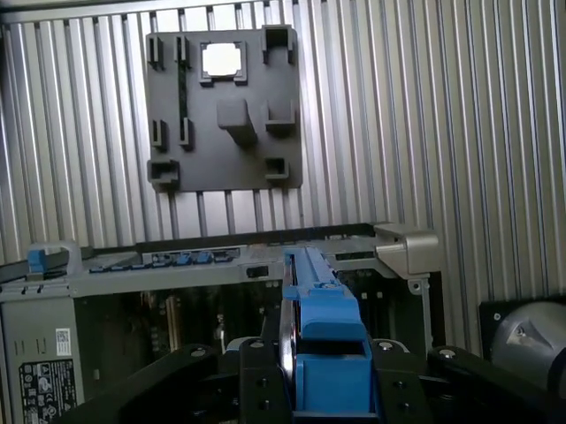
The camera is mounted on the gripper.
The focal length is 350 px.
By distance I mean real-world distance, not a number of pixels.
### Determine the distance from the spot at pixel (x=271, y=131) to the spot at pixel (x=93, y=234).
28.1 centimetres

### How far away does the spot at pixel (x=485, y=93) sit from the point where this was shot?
48.8 centimetres

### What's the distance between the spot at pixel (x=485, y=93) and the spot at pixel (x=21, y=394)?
64.9 centimetres

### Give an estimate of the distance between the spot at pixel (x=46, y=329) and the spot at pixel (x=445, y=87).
55.5 centimetres

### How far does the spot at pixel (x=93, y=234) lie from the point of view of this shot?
47.8 centimetres

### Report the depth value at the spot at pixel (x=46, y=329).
32.0 centimetres

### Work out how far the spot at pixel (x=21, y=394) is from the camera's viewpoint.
32.3 centimetres

